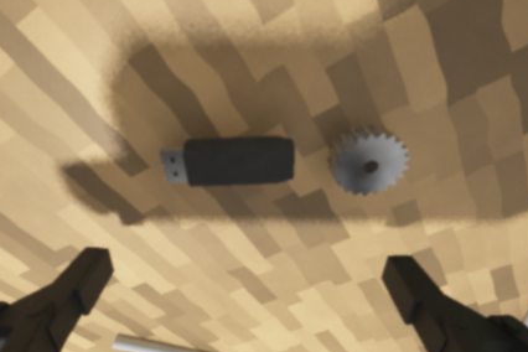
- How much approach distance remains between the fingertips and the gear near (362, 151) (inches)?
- 0.3 inches.
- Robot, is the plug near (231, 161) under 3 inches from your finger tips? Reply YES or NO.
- YES.
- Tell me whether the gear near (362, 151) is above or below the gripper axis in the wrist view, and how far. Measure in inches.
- Estimate: 1.8 inches up.
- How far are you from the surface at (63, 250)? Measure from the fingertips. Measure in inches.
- About 3.7 inches.
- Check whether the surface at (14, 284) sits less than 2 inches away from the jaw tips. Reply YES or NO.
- NO.
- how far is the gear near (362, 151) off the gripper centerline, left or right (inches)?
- 1.6 inches to the right, more or less.
